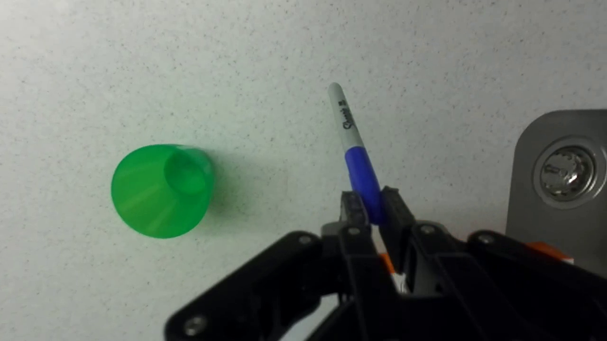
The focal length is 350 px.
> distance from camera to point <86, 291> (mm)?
379 mm.
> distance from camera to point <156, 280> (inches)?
14.9 in.
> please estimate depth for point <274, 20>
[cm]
32.7 cm.
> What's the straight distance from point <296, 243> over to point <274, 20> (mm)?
269 mm.
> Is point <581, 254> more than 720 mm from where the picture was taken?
No.
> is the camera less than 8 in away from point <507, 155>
No.
